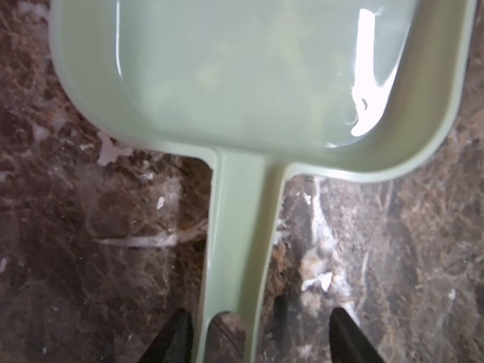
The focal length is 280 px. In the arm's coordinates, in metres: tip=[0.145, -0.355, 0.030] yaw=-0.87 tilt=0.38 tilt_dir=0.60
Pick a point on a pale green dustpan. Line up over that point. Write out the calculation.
Pale green dustpan: at (169, 28)
Spot straight below the gripper: (254, 300)
Gap right in the picture ~ -0.029 m
Gap up in the picture ~ 0.095 m
Picture right, in the arm's axes = (cos(yaw), sin(yaw)) = (cos(-0.87), sin(-0.87)) = (0.645, -0.764)
Picture up, in the arm's axes = (-sin(yaw), cos(yaw)) = (0.764, 0.645)
Move = gap right * picture right + gap up * picture up = -0.029 * (0.645, -0.764) + 0.095 * (0.764, 0.645) = (0.054, 0.083) m
Goal = tip + move = (0.145, -0.355) + (0.054, 0.083) = (0.199, -0.272) m
Length of the move = sqrt(0.054**2 + 0.083**2) = 0.099 m
Lined up already (within 0.02 m)? 0.099 >= 0.02, so no
